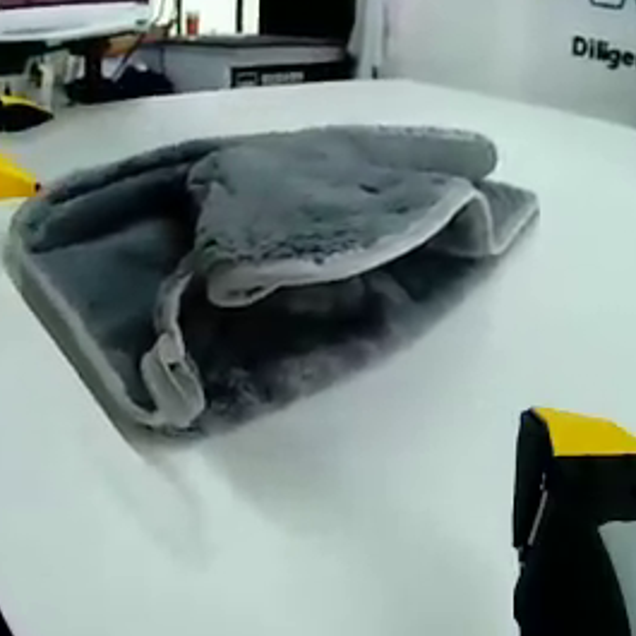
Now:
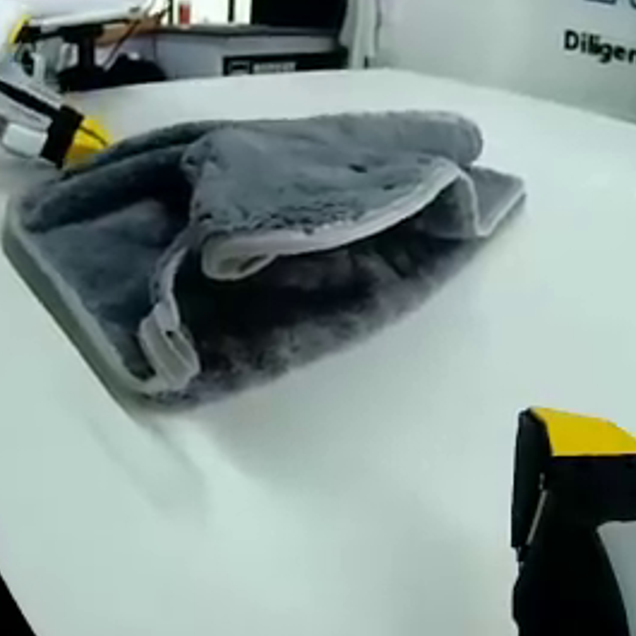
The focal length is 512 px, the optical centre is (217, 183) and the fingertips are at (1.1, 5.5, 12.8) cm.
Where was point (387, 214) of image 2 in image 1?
[401, 240]
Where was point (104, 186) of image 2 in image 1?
[109, 205]
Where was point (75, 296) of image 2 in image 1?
[79, 322]
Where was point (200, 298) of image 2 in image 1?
[205, 326]
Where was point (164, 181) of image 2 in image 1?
[170, 199]
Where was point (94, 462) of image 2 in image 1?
[96, 496]
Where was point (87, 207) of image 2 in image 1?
[91, 227]
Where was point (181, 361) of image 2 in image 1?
[184, 397]
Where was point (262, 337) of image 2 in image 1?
[271, 367]
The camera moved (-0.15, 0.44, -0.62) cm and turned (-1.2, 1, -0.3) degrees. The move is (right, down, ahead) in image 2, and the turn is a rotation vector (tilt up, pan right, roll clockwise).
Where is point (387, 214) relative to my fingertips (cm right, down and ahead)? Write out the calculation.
In image 1: (401, 240)
Lens distortion: too large to triangulate
Depth by eye ≈ 17.9 cm
Right of the camera ≈ 6.2 cm
Down from the camera ≈ 1.1 cm
Offset = (right, down, depth) − fingertips = (6.2, 1.1, 17.9) − (1.1, 5.5, 12.8) = (5.1, -4.4, 5.1) cm
Is that point where the fingertips would close? no
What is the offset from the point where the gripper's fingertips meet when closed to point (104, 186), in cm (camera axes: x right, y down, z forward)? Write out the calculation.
In image 1: (109, 205)
Lens distortion: small
Corrected for the turn = (109, 205) rotated by (1.2, -1, 0.3) degrees = (100, 194)
Parallax in y = 194 − 186 = 8 px, too small to triangulate
Depth by eye ≈ 28.4 cm
Right of the camera = (x − centre x) × depth ÷ focal length = (104 − 217) × 28.4 ÷ 512 = -6.3 cm
Down from the camera = (y − centre y) × depth ÷ focal length = (186 − 183) × 28.4 ÷ 512 = 0.2 cm
Offset = (right, down, depth) − fingertips = (-6.3, 0.2, 28.4) − (1.1, 5.5, 12.8) = (-7.4, -5.3, 15.6) cm
Is that point where the fingertips would close? no
